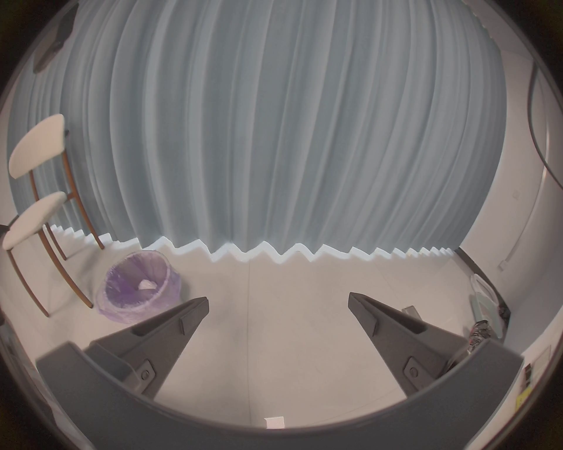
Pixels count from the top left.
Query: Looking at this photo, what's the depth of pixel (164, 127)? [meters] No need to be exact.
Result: ~0.43 meters
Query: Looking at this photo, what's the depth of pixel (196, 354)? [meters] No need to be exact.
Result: ~0.37 meters
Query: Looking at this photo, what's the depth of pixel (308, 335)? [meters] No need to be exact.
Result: ~0.49 meters
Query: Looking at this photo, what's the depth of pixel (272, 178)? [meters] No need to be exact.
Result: ~0.64 meters
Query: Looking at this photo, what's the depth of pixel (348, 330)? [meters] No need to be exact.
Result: ~0.50 meters
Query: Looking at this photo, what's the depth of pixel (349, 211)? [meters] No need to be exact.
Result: ~0.72 meters
